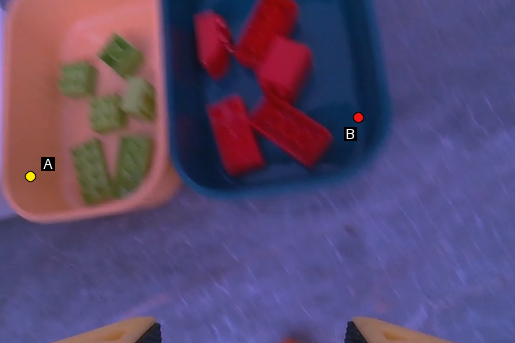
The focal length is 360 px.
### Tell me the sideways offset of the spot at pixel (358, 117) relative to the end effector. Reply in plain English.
The side-to-side move that centers the gripper on the spot at pixel (358, 117) is 9.1 centimeters to the right.

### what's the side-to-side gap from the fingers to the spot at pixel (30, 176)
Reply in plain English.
The TCP must translate sideways to align with the spot at pixel (30, 176), by 20.9 centimeters to the left.

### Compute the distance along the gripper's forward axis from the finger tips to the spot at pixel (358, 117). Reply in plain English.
The along-axis distance from the fingertips to the spot at pixel (358, 117) works out to 23.8 centimeters.

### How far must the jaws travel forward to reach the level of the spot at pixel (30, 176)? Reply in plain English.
For the fingertips to be even with the spot at pixel (30, 176), the arm must advance 24.4 centimeters.

